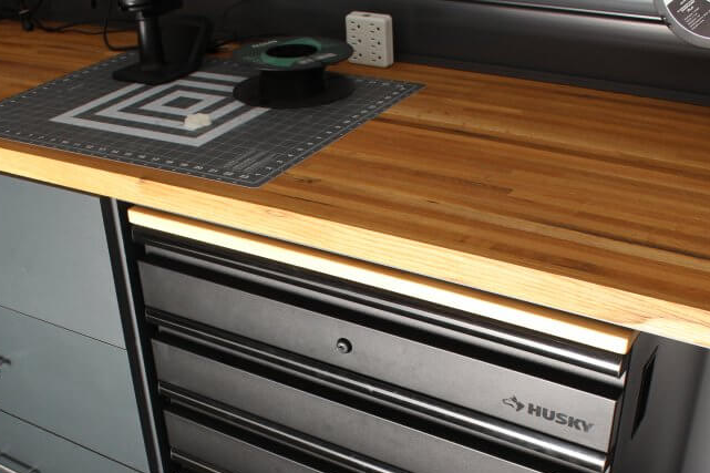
camera-to-gray cabinet at (0,336) distance (metres): 2.1
the black filament spool at (294,74) distance from lens (metres): 1.9
the grid printed cutting mat at (170,122) observed depth (metres): 1.9
depth at the gray cabinet drawer front at (388,359) (metres): 1.7
real distance the grid printed cutting mat at (170,122) to the gray cabinet at (0,336) (metres): 0.5
the spot at (615,284) vs the spot at (12,243) nearer camera: spot at (615,284)
lens-to-spot at (421,460) distance (metres): 1.7
the spot at (173,275) depth value (metres): 1.8
